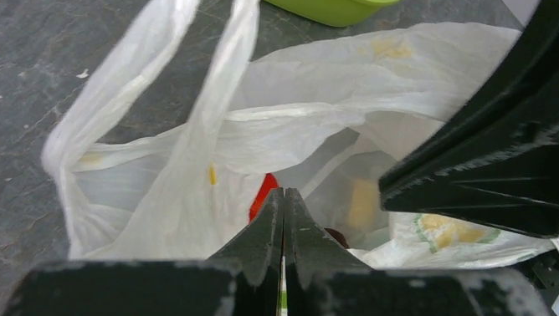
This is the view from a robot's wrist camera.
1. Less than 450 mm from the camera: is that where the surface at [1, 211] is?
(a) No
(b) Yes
b
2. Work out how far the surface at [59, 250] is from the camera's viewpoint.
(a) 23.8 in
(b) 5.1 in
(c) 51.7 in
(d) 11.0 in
d
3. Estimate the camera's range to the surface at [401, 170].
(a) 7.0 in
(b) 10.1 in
a
